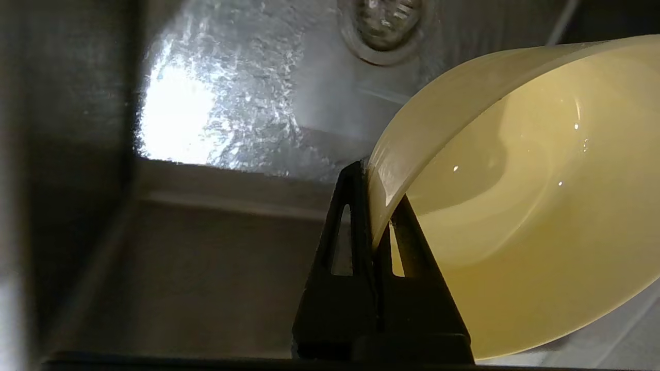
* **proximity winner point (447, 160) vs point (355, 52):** Point (447, 160).
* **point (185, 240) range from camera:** 360 mm.
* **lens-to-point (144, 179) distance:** 387 mm.
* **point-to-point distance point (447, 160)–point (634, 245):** 84 mm.
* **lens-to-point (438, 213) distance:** 171 mm.
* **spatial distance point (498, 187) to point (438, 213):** 31 mm.
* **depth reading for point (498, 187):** 165 mm.
